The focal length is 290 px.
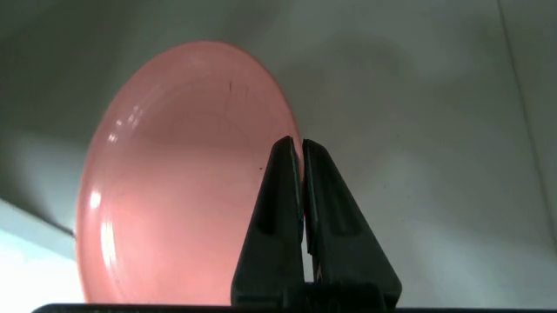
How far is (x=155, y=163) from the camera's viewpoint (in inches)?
7.06

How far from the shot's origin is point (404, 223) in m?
0.233

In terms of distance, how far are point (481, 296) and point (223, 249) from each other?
18.3 cm

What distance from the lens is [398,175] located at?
26.2 cm

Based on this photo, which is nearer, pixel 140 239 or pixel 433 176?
pixel 140 239

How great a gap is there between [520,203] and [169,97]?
0.925ft

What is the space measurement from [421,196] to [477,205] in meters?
0.043

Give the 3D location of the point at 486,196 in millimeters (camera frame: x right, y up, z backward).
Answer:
(178, -35, -238)

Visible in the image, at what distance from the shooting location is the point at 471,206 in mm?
234

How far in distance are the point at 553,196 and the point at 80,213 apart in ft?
1.102

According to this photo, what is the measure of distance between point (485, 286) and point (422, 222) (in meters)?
0.058

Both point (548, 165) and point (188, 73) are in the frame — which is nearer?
point (188, 73)

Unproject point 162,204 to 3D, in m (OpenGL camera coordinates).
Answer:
(-0.071, -0.031, -0.174)

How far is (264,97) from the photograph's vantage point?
0.141 metres

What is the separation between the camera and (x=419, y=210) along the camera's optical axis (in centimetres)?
23.9

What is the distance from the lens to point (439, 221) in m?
0.230

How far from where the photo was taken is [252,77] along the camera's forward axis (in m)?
0.143

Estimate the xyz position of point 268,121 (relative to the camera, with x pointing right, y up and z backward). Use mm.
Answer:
(-4, 17, -140)

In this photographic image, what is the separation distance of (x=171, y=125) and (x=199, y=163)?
0.104 ft

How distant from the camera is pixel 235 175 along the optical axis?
0.499 ft

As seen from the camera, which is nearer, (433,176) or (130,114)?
(130,114)
